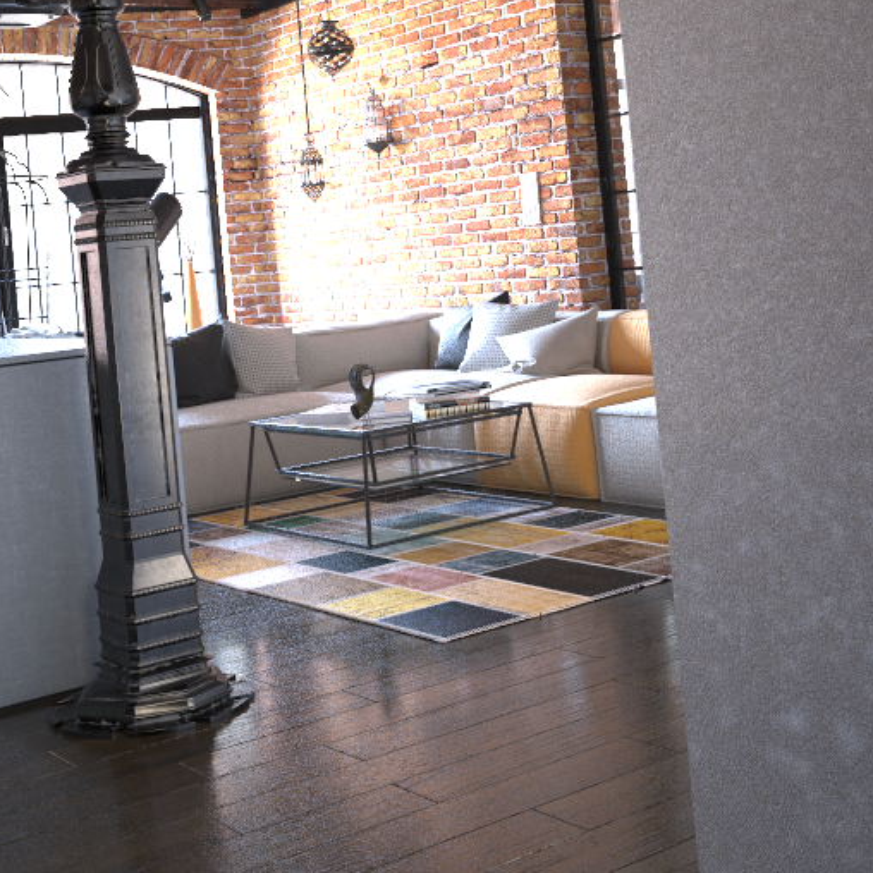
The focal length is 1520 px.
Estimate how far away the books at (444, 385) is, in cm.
559.5
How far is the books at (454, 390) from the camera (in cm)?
559.4
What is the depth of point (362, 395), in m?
5.239
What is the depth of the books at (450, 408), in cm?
559.0
